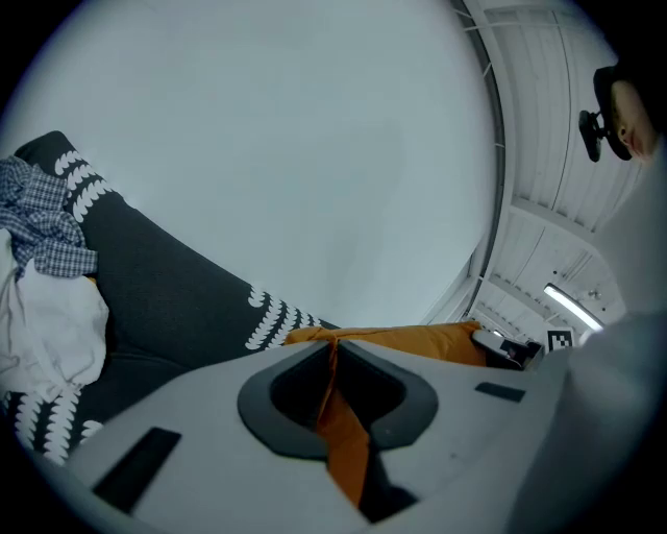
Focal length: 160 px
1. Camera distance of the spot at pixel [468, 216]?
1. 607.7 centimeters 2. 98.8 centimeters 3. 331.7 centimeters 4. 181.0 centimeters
2.
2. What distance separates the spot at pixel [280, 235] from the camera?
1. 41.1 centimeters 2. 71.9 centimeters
1.
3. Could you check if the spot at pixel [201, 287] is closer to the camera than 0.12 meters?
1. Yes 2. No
2.
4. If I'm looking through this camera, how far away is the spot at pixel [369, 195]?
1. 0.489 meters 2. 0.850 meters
1.
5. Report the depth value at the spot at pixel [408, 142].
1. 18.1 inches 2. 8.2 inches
1.
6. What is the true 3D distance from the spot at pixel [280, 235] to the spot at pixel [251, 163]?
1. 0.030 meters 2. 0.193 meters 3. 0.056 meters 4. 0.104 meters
2.
